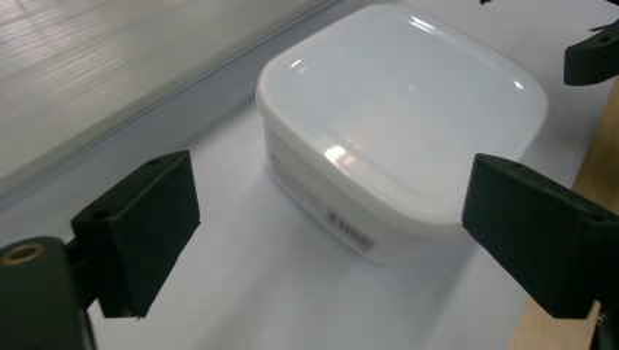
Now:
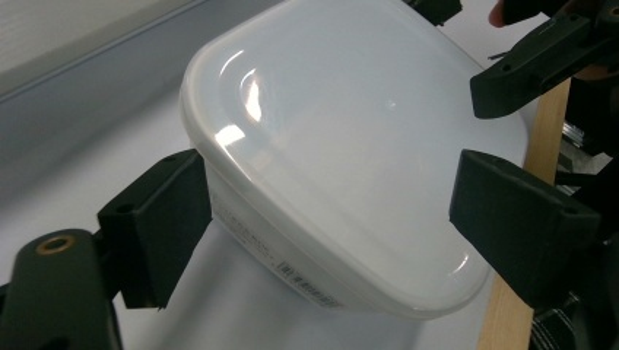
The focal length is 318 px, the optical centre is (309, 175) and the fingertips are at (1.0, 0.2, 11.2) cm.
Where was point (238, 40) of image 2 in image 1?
[300, 49]
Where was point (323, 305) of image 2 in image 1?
[363, 250]
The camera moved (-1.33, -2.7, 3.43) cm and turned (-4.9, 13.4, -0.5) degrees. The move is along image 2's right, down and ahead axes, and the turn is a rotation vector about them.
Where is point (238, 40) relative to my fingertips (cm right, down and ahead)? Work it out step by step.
Match in image 1: (300, 49)
Lens distortion: small
Without the rotation = (300, 49) rotated by (4.9, -13.4, 0.5) degrees = (223, 11)
Parallax in y = 11 - 40 = -29 px
Pixels from centre = 11 - 175 = -164 px
Depth = (focal length × move down - pixels from centre × move ahead) / parallax = (318 × (-2.7) - (-164) × 3.43) / (-29) = (-858.6 - (-562.52)) / (-29) = -296.08 / (-29) = 10.2 cm
Right of the camera = (x - centre x) × depth / focal length = (238 - 309) × 10.2 / 318 = -2.3 cm
Down from the camera = (y - centre y) × depth / focal length = (40 - 175) × 10.2 / 318 = -4.3 cm
Offset = (right, down, depth) - fingertips = (-2.3, -4.3, 10.2) - (1.0, 0.2, 11.2) = (-3.3, -4.5, -1.0) cm
Between the fingers? no
